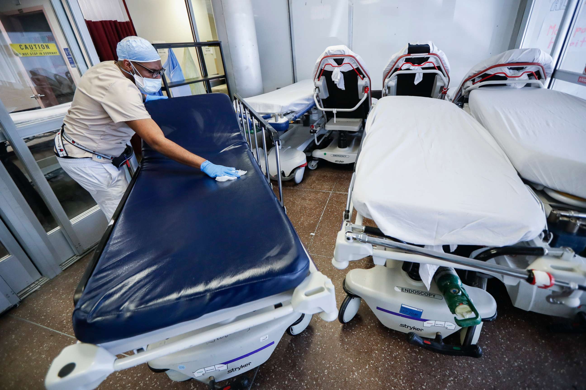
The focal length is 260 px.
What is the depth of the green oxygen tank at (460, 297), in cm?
105.5
